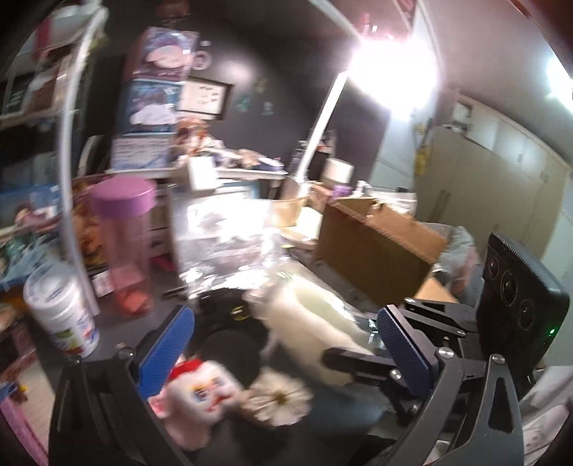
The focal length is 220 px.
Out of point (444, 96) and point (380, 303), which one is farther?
point (444, 96)

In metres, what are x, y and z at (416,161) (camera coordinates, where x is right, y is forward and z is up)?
(1.471, 2.025, 0.907)

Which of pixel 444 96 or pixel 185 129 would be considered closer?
pixel 185 129

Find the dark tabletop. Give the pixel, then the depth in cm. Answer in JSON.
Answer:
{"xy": [118, 322], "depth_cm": 20.9}

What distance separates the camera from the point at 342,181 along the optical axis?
67.1 centimetres

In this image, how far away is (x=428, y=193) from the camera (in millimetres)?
2263

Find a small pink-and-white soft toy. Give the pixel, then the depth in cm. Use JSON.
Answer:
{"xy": [201, 398], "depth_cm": 13.5}

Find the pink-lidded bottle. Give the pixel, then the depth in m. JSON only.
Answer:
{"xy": [123, 244], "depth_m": 0.178}

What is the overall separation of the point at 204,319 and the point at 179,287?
0.265ft

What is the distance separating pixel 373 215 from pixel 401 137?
1.460m

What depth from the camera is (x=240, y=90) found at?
0.447 metres

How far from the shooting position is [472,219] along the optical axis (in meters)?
1.886

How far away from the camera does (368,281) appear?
24.2cm

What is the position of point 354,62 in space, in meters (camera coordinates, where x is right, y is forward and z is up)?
(0.155, 0.351, 0.403)

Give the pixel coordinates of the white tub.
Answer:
(60, 308)

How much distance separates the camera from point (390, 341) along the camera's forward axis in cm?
9.0

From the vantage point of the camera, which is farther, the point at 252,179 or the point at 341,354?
the point at 252,179

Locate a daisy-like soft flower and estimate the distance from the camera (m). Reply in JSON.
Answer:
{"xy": [279, 398], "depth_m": 0.163}

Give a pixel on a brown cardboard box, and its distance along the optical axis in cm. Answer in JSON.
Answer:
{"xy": [379, 251], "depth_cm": 22.1}

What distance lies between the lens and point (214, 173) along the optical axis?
1.009 ft

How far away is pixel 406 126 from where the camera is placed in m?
1.368

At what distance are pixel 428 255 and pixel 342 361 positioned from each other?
0.291m

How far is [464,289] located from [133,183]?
1396mm
